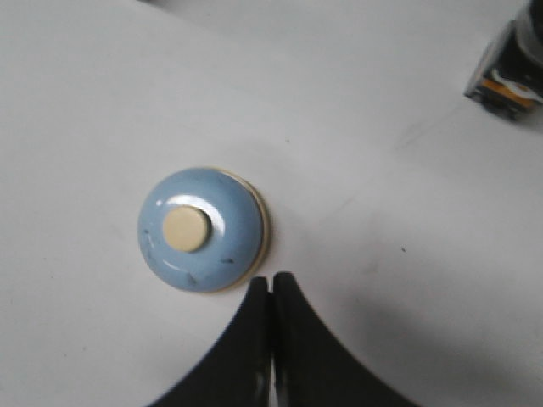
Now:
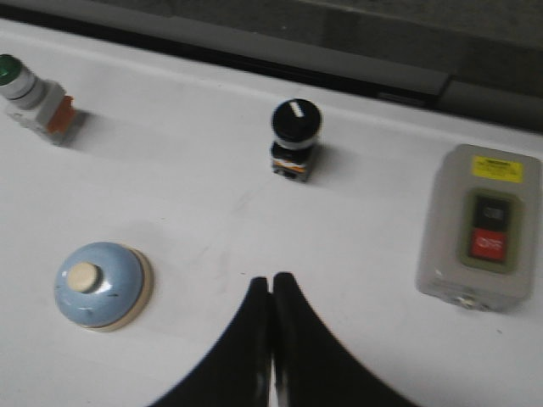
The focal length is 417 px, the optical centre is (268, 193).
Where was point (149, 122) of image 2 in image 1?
out of view
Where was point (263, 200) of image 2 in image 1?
[445, 140]
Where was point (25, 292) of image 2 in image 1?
[93, 218]
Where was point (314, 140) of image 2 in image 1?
out of view
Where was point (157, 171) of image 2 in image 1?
[286, 68]
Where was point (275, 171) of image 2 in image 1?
[469, 94]
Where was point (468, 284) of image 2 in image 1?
out of view
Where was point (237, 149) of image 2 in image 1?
[415, 50]
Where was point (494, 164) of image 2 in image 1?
out of view
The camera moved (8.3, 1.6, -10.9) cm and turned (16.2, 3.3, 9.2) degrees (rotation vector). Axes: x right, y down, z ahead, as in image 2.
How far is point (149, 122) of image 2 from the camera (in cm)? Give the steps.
In image 1: out of view, so can't triangulate
Depth by eye ≈ 36.6 cm
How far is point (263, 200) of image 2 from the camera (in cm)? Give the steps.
In image 1: (445, 140)
Lens distortion: small
With the camera's turn undone = (445, 140) rotated by (-16.2, -3.3, -9.2) degrees = (415, 233)
Shift in x = 415 - 263 = 152 px
Pixels from centre = 415 - 268 = 147 px
Depth = (focal length × move right - pixels from centre × move ahead) / shift = (417 × 8.3 - 147 × (-10.9)) / 152 = (3461.1 - (-1602.3)) / 152 = 5063.4 / 152 = 33.3 cm
